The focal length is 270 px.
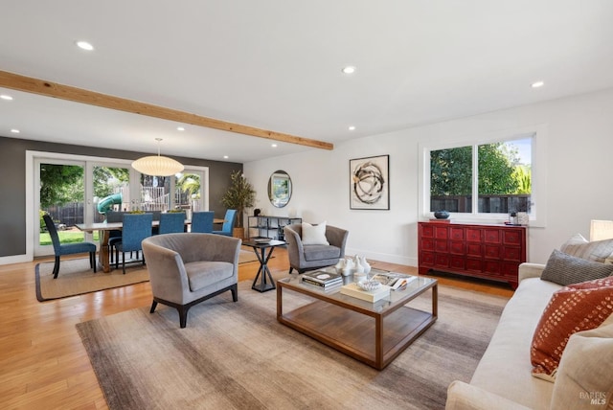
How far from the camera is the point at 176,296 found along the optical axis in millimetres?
2557

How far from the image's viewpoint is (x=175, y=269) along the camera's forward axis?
8.24 feet

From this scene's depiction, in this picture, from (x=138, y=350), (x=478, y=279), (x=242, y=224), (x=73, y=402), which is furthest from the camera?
(x=242, y=224)

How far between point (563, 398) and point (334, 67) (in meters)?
2.58

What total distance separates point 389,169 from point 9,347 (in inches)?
200

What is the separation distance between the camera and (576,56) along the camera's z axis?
2385 millimetres

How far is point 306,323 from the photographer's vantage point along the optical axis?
97.8 inches

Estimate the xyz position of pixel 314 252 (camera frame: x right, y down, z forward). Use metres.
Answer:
(0.11, 0.66, 3.84)

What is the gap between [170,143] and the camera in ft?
18.3

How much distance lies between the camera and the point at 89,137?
5.01 m

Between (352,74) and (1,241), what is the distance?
21.9 feet

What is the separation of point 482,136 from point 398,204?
160cm

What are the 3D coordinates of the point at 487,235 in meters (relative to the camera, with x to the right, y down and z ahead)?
(2.43, 0.41, 3.69)

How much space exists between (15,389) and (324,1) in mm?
3103

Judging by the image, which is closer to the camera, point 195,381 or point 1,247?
point 195,381

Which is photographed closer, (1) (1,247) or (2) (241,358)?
(2) (241,358)

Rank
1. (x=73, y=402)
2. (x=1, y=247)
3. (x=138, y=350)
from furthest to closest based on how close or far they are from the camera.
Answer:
(x=1, y=247), (x=138, y=350), (x=73, y=402)

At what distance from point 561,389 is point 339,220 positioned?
5079 millimetres

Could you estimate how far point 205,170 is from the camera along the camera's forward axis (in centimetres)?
765

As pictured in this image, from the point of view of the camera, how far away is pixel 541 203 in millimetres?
3514

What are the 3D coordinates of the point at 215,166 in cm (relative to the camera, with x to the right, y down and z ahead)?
(-260, -111, 788)

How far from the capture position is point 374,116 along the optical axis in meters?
4.01

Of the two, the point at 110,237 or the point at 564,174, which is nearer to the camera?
the point at 564,174
